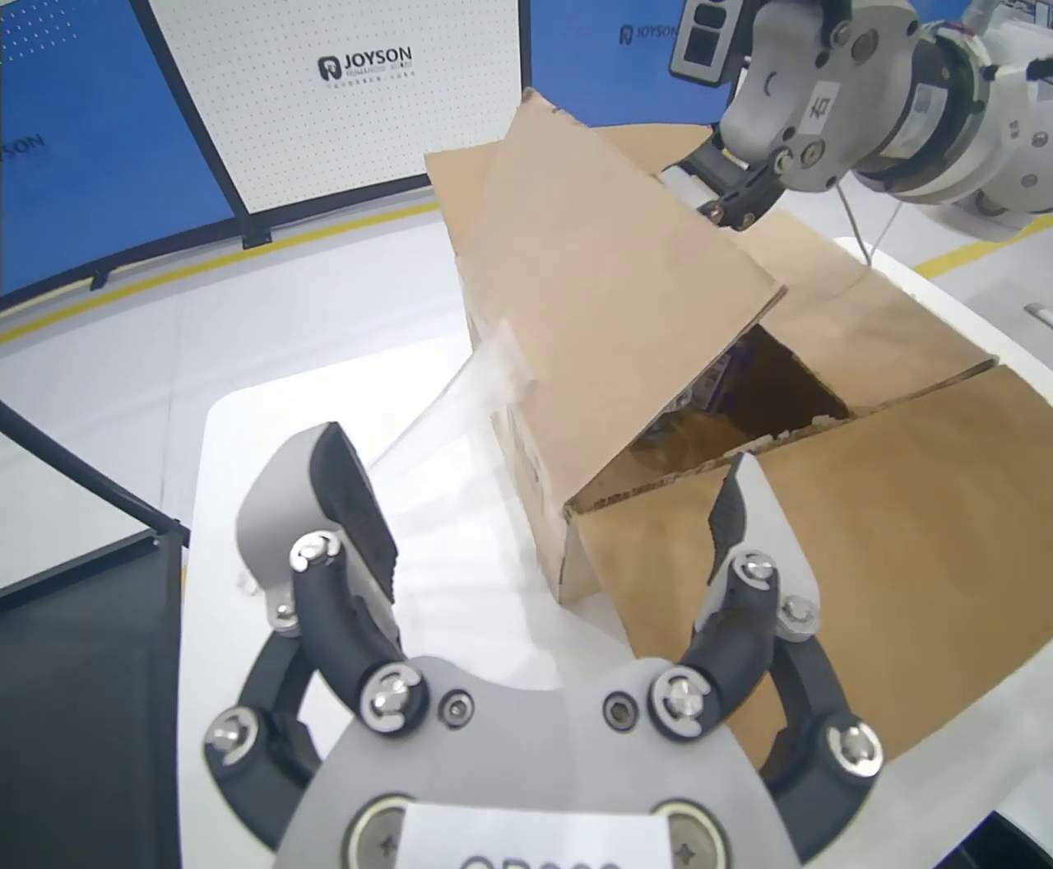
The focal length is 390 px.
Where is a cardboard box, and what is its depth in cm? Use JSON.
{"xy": [905, 457], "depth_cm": 18.2}
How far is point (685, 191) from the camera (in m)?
0.178
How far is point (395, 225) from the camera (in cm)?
198.0
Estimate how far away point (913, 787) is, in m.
0.221
